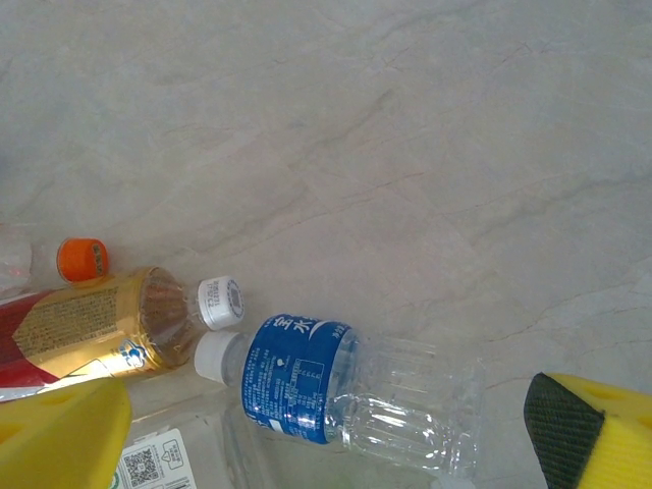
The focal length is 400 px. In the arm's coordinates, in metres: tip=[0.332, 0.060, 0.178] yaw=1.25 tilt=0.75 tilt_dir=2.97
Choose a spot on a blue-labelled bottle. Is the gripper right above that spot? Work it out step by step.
Blue-labelled bottle: pixel (318, 381)
Going straight down, the gripper lands at: (358, 378)
Offset right in the image ≈ -0.020 m
Offset up in the image ≈ 0.000 m
Image right, in the arm's axes = (cos(yaw), sin(yaw)) = (cos(1.25), sin(1.25)) = (0.315, 0.949)
Image up, in the arm's axes = (-sin(yaw), cos(yaw)) = (-0.949, 0.315)
Move = offset right × image right + offset up × image up = -0.020 × (0.315, 0.949) + 0.000 × (-0.949, 0.315) = (-0.006, -0.019) m
Goal = tip + move = (0.332, 0.060) + (-0.006, -0.019) = (0.326, 0.041) m
Distance to move = √((-0.006)² + (-0.019)²) = 0.01992 m
Lined up (within 0.02 m)? 0.01992 < 0.02, so yes
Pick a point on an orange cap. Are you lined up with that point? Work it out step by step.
Orange cap: pixel (83, 257)
Going straight down, the gripper lands at: (358, 378)
Offset right in the image ≈ -0.186 m
Offset up in the image ≈ 0.079 m
Image right, in the arm's axes = (cos(yaw), sin(yaw)) = (cos(1.25), sin(1.25)) = (0.315, 0.949)
Image up, in the arm's axes = (-sin(yaw), cos(yaw)) = (-0.949, 0.315)
Move = offset right × image right + offset up × image up = -0.186 × (0.315, 0.949) + 0.079 × (-0.949, 0.315) = (-0.134, -0.152) m
Goal = tip + move = (0.332, 0.060) + (-0.134, -0.152) = (0.198, -0.092) m
Distance to move = √((-0.134)² + (-0.152)²) = 0.203 m
Lined up (within 0.02 m)? 0.203 ≥ 0.02, so no
